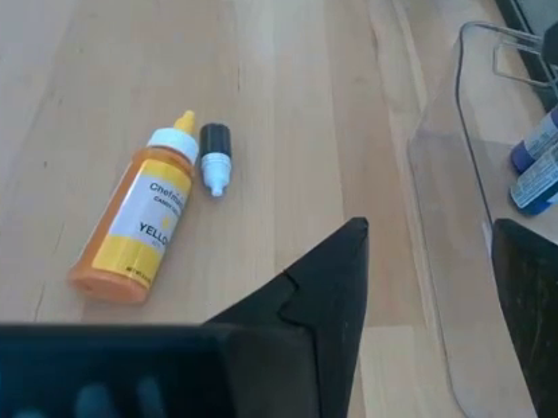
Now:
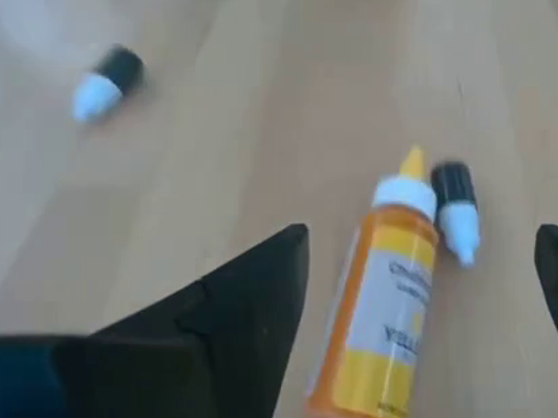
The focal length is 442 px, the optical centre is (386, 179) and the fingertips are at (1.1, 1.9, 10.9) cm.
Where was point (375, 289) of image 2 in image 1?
[137, 198]
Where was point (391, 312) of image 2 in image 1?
[147, 214]
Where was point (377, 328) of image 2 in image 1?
[134, 222]
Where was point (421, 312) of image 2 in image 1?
[173, 219]
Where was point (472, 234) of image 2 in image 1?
[224, 176]
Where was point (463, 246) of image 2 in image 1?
[215, 182]
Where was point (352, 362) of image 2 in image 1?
[113, 242]
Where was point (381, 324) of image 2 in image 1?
[138, 220]
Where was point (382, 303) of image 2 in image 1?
[141, 207]
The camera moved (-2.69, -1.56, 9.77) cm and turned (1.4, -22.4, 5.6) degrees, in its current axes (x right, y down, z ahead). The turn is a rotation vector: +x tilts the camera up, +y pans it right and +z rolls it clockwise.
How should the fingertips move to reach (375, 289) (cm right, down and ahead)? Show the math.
In image 1: (137, 198)
Lens distortion: small
Without the rotation = (137, 198) rotated by (-1.4, 22.4, -5.6) degrees = (334, 219)
Parallax in y = 219 - 289 = -70 px
Pixels from centre = 219 - 179 = 40 px
Depth = (focal length · move down - pixels from centre · move ahead) / parallax = (442 · (-1.56) - 40 · 9.77) / (-70) = (-689.52 - 390.8) / (-70) = -1080.32 / (-70) = 15.4 cm
Right of the camera = (x - centre x) · depth / focal length = (375 - 386) · 15.4 / 442 = -0.4 cm
Down from the camera = (y - centre y) · depth / focal length = (289 - 179) · 15.4 / 442 = 3.8 cm
Offset = (right, down, depth) - fingertips = (-0.4, 3.8, 15.4) - (1.1, 1.9, 10.9) = (-1.5, 1.9, 4.5) cm
Would closing now pinch that exact spot? no
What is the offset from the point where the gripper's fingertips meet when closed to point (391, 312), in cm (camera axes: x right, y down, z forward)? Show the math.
In image 1: (147, 214)
Lens distortion: small
Without the rotation = (147, 214) rotated by (-1.4, 22.4, -5.6) degrees = (343, 233)
Parallax in y = 233 - 312 = -79 px
Pixels from centre = 233 - 179 = 54 px
Depth = (focal length · move down - pixels from centre · move ahead) / parallax = (442 · (-1.56) - 54 · 9.77) / (-79) = (-689.52 - 527.58) / (-79) = -1217.1 / (-79) = 15.4 cm
Right of the camera = (x - centre x) · depth / focal length = (391 - 386) · 15.4 / 442 = 0.2 cm
Down from the camera = (y - centre y) · depth / focal length = (312 - 179) · 15.4 / 442 = 4.6 cm
Offset = (right, down, depth) - fingertips = (0.2, 4.6, 15.4) - (1.1, 1.9, 10.9) = (-0.9, 2.7, 4.5) cm
Would closing now pinch that exact spot? no
